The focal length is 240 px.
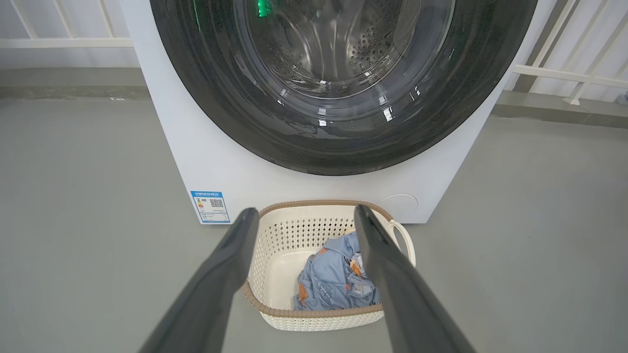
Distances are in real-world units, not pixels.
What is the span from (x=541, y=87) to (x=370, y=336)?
1779 mm

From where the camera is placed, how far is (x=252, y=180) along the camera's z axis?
50.6 centimetres

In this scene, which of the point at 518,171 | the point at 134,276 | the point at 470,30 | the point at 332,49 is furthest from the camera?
the point at 518,171

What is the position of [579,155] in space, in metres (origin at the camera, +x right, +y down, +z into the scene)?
(1.189, -0.075, 1.021)

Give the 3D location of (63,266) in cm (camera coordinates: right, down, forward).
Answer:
(-54.5, 20.8, 51.1)

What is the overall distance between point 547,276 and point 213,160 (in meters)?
0.818

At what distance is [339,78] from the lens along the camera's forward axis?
42.9 centimetres

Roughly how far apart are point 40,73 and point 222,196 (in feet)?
4.798

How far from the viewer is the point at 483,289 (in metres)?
0.533

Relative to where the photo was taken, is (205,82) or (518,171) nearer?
(205,82)

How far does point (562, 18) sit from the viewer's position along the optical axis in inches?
43.64

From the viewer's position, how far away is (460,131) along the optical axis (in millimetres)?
458

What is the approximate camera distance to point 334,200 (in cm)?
52.2

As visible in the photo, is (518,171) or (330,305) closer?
(330,305)

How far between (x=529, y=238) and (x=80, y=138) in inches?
59.15

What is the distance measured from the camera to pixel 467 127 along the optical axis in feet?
1.487

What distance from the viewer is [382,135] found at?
16.37 inches

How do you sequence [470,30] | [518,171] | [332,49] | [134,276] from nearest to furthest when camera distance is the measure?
[470,30]
[332,49]
[134,276]
[518,171]

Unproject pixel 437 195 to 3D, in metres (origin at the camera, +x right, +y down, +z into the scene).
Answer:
(0.300, 0.057, 0.577)

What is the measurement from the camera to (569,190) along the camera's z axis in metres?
0.830

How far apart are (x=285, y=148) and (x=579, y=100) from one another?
1.881 meters

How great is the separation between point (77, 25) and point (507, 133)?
2041 millimetres
